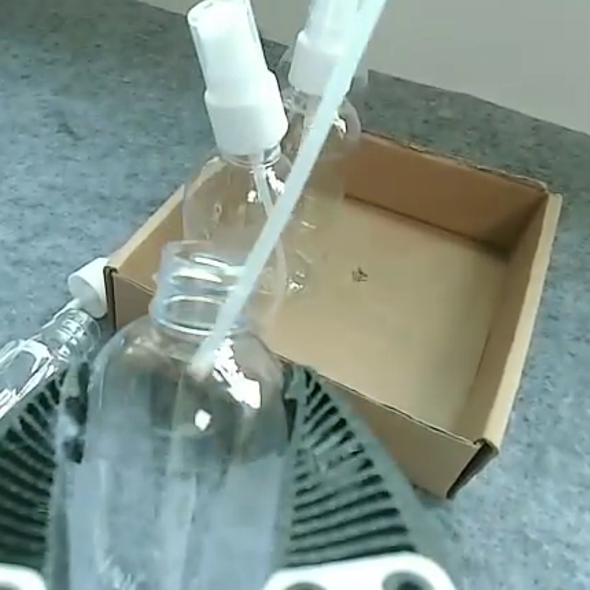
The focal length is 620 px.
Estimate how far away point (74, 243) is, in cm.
31.2
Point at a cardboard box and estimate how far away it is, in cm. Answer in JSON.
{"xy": [416, 316], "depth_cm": 28.5}
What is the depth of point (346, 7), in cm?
20.5
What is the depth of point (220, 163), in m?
0.202
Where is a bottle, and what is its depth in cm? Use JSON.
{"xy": [229, 199], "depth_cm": 20.7}
